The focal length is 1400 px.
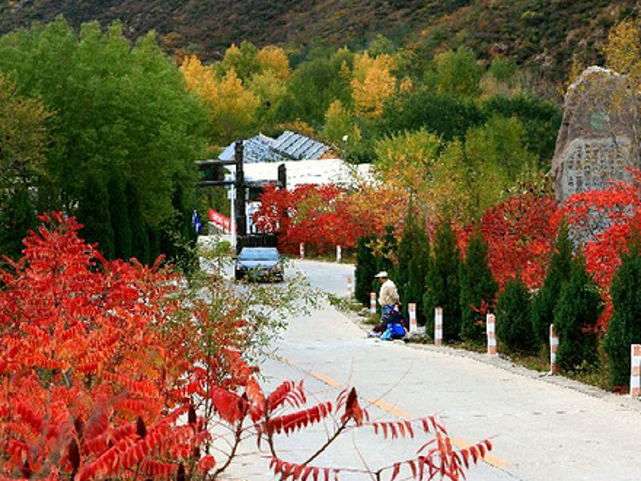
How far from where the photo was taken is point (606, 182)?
26.3 m

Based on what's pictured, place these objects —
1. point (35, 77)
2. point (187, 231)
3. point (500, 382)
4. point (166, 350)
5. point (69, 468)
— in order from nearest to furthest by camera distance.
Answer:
point (69, 468) < point (166, 350) < point (500, 382) < point (35, 77) < point (187, 231)

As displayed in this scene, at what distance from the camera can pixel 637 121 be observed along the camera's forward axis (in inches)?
1056

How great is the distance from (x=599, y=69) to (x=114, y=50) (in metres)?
23.3

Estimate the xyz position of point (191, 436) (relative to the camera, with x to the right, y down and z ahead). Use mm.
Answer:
(-653, 993, 7122)

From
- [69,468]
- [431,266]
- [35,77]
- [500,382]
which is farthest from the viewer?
[35,77]

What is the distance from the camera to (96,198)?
39.2 m

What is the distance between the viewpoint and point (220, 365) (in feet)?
38.9

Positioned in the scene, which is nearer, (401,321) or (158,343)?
(158,343)

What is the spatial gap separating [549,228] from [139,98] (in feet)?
64.9

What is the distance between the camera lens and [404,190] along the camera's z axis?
176 feet

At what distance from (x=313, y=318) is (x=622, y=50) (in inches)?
393

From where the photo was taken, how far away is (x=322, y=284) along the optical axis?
1740 inches

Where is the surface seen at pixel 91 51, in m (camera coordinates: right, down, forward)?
(-7.21, -5.93, 44.24)

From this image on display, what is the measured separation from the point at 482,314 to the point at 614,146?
4484mm

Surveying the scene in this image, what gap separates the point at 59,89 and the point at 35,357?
32395 mm

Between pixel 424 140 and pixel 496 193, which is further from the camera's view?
pixel 424 140

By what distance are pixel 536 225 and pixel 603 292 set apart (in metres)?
7.51

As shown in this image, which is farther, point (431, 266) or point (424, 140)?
point (424, 140)

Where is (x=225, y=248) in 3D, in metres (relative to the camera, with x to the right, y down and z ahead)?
(-1.07, 0.09, 15.76)

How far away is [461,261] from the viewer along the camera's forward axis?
25.2 meters

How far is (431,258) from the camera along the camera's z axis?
89.5 ft

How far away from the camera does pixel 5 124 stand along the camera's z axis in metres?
34.1
